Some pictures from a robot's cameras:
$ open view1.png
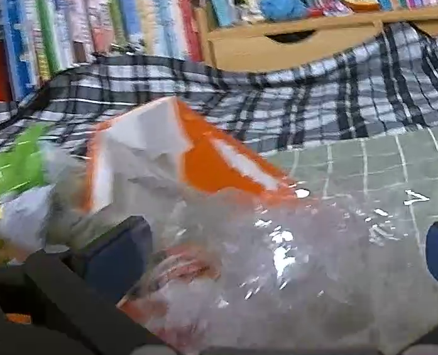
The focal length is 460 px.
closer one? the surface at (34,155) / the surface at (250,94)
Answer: the surface at (34,155)
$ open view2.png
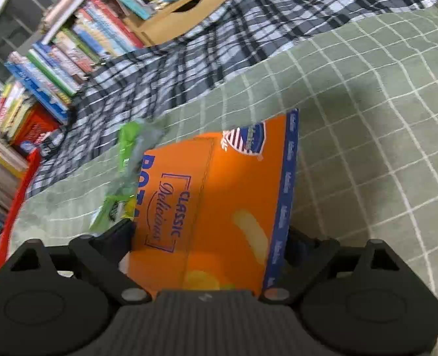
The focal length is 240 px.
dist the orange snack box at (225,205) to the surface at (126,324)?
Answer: 76 millimeters
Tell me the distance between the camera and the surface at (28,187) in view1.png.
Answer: 237 millimeters
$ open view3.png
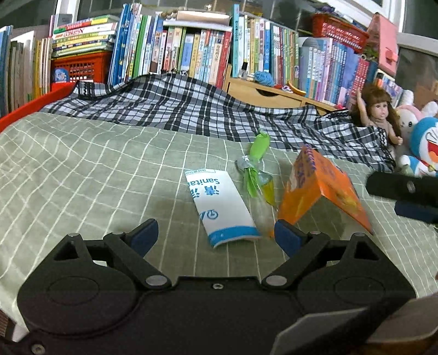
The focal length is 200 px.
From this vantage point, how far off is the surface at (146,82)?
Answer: 527 millimeters
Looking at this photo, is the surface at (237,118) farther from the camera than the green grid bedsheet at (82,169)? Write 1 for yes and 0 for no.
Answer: 1
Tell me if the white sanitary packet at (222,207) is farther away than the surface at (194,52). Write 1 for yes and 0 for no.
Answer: 0
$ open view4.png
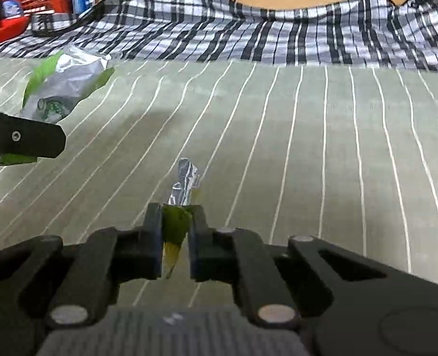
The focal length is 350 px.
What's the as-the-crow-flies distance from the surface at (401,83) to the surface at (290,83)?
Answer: 129 millimeters
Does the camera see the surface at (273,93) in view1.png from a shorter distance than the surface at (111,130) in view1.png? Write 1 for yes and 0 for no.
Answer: 0
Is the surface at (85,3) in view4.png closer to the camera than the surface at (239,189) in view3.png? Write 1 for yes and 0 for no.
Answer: 0
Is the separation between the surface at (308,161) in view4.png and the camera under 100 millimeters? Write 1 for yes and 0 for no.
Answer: 0
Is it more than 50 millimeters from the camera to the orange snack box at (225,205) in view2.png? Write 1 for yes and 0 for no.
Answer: 1
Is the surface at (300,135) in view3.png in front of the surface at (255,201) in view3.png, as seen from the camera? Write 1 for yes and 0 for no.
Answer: 0
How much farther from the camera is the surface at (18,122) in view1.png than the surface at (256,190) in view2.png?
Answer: 606 millimeters
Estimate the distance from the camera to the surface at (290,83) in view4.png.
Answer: 378 millimeters
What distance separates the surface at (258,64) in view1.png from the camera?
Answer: 640 millimeters
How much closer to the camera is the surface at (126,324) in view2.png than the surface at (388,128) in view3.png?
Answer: 437 millimeters
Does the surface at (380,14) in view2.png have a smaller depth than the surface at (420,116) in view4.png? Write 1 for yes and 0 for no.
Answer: 1
